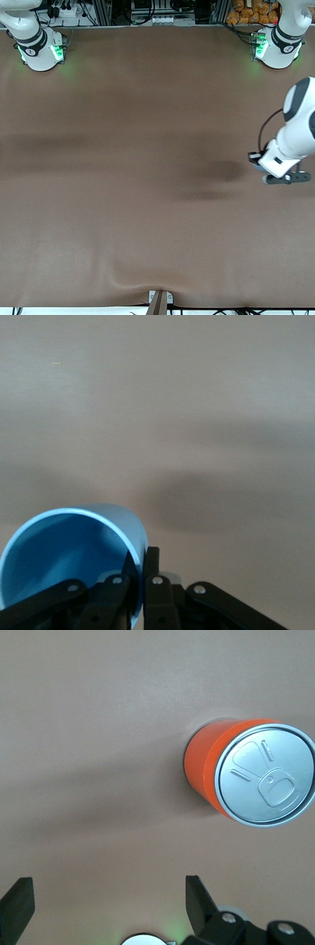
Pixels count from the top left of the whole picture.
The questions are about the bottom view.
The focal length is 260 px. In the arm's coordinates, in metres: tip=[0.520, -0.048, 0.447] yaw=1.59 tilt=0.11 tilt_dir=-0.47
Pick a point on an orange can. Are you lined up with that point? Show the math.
Orange can: pixel (256, 775)
Where the gripper would land: (130, 770)
Gap right in the picture ≈ 0.199 m
Gap up in the picture ≈ 0.021 m
Picture right, in the arm's axes = (cos(yaw), sin(yaw)) = (cos(1.59), sin(1.59)) = (-0.019, 1.000)
Picture up, in the arm's axes = (-sin(yaw), cos(yaw)) = (-1.000, -0.019)
Move = gap right * picture right + gap up * picture up = 0.199 * (-0.019, 1.000) + 0.021 * (-1.000, -0.019) = (-0.025, 0.199) m
Goal = tip + move = (0.520, -0.048) + (-0.025, 0.199) = (0.495, 0.151) m
Length of the move = sqrt((-0.025)^2 + 0.199^2) = 0.201 m
Lined up (within 0.02 m)? 0.201 >= 0.02, so no
